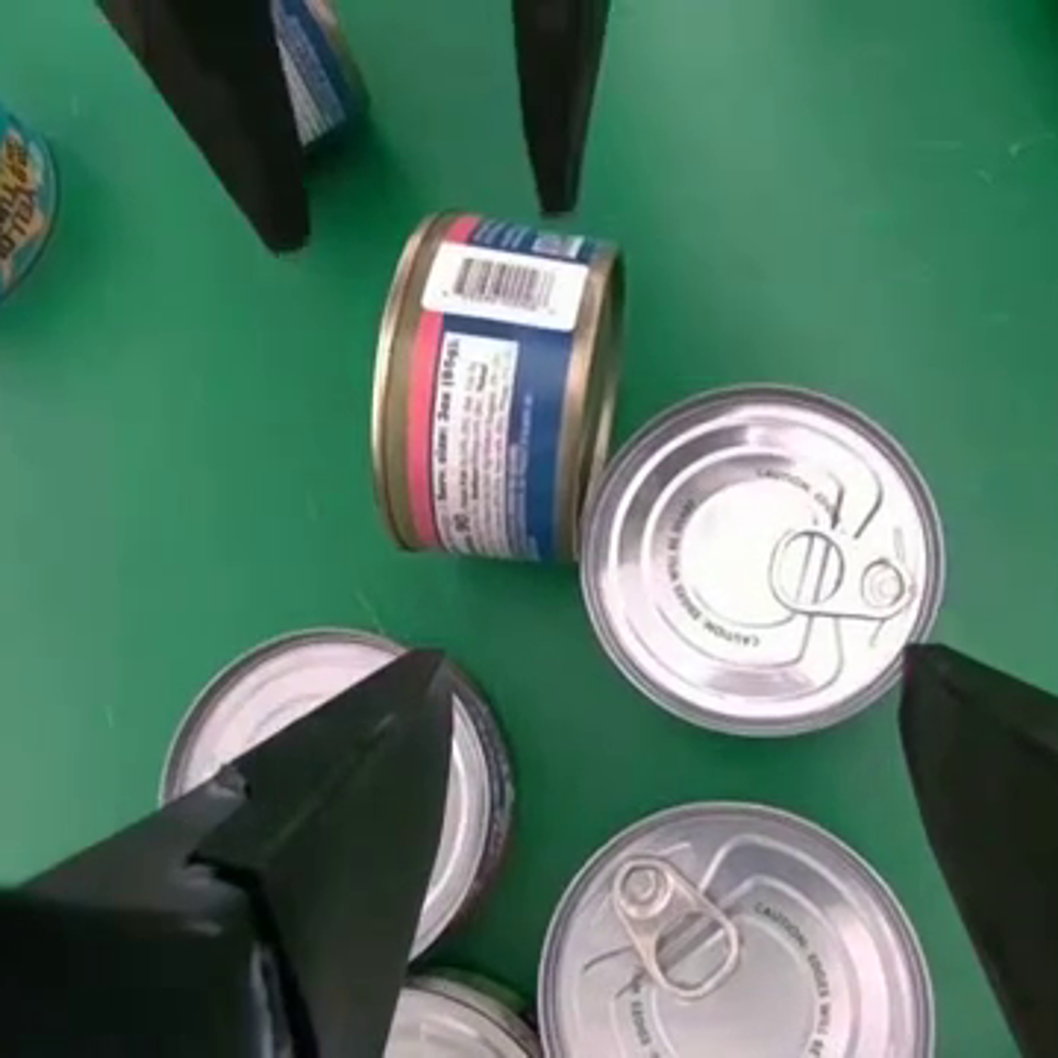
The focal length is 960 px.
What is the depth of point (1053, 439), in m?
0.256
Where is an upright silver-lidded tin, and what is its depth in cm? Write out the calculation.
Position in the image: (762, 559)
Edge pixels: (658, 705), (863, 414)
Size in the image = sqrt((863 - 658)^2 + (705 - 414)^2) = 356 px
Actual size: about 8.6 cm
Depth = focal length * actual size / size in the image = 960 * 8.6 / 356 = 23.2 cm
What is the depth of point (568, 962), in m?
0.216
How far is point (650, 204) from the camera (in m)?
0.291
